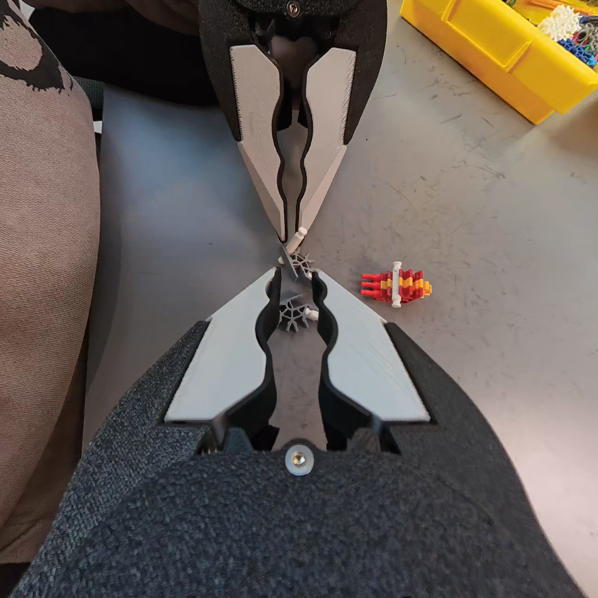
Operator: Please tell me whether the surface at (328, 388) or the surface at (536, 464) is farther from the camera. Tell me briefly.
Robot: That's the surface at (536, 464).
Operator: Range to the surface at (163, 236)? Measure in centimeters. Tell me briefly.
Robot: Around 18.4 cm.
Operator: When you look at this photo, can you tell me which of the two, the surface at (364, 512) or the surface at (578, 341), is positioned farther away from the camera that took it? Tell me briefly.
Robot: The surface at (578, 341) is the farther one.
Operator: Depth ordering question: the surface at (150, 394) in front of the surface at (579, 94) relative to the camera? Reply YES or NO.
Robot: YES
